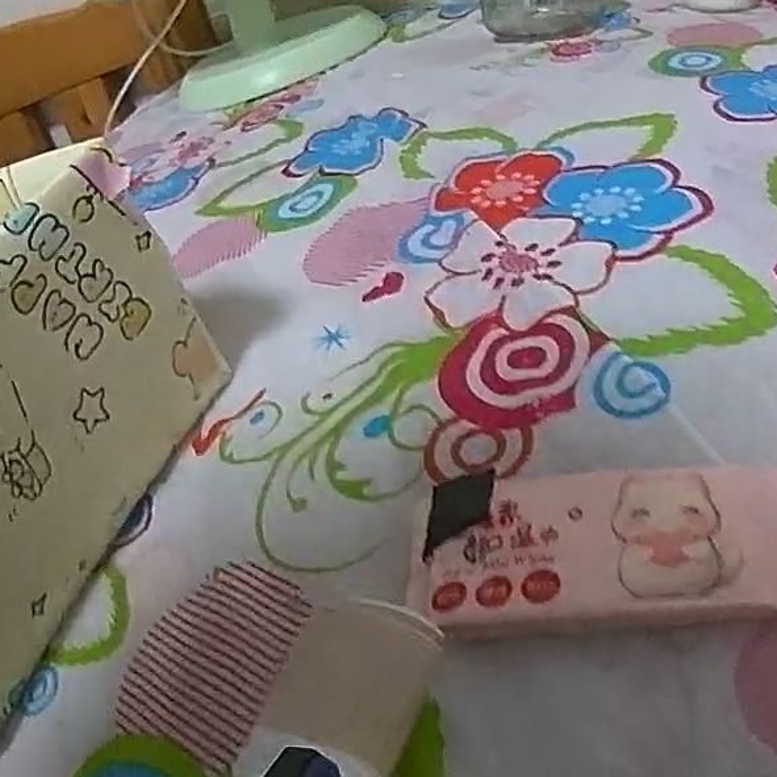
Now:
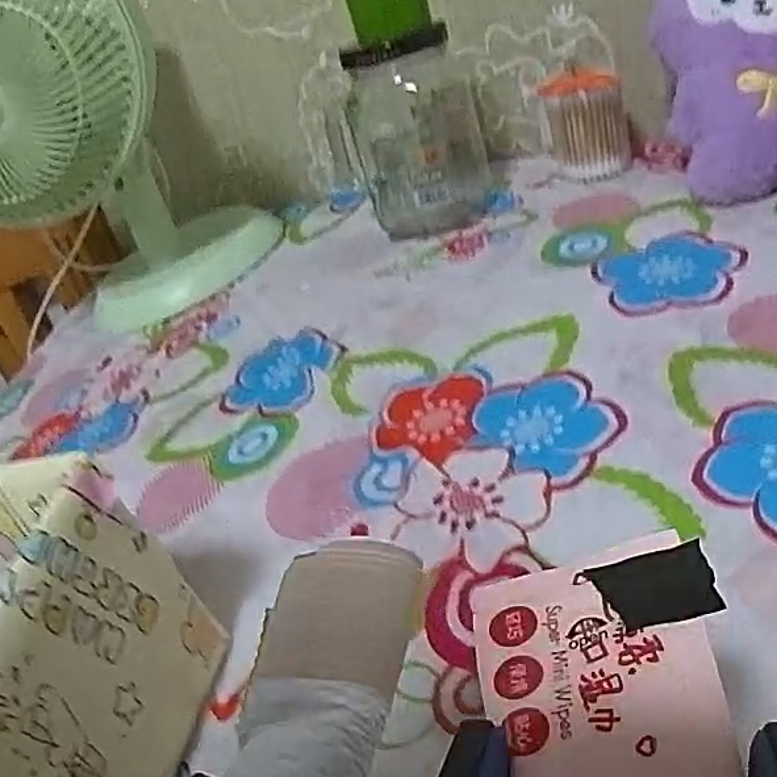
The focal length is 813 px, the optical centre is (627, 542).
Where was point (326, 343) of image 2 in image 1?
[406, 120]
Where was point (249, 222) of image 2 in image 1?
[351, 18]
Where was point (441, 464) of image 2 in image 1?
[499, 227]
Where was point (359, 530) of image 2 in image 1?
[395, 281]
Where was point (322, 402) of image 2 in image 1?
[388, 168]
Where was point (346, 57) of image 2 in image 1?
out of view
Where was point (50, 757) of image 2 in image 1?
out of view
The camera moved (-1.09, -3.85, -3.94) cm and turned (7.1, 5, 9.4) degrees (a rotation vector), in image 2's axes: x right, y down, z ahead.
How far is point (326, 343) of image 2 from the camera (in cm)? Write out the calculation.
In image 1: (406, 120)
Lens distortion: too large to triangulate
Depth ≈ 42.4 cm
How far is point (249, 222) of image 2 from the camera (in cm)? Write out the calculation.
In image 1: (351, 18)
Lens distortion: too large to triangulate
Depth ≈ 55.2 cm
